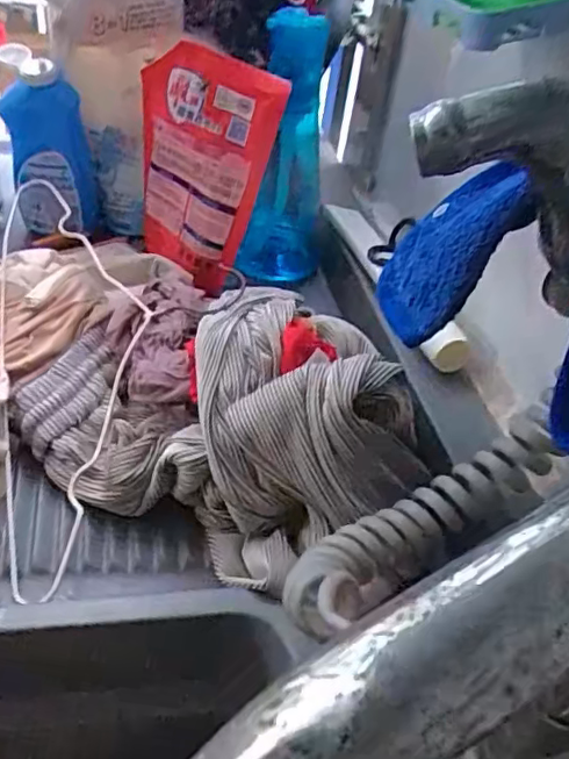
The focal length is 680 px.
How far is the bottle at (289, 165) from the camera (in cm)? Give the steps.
Edges: (309, 12), (272, 285)
Real size ≈ 27.1 cm
Apparent size = √((309 - 272)² + (285 - 12)²) = 275 px
Depth = focal length × real size / apparent size = 680 × 27.1 / 275 = 67.0 cm
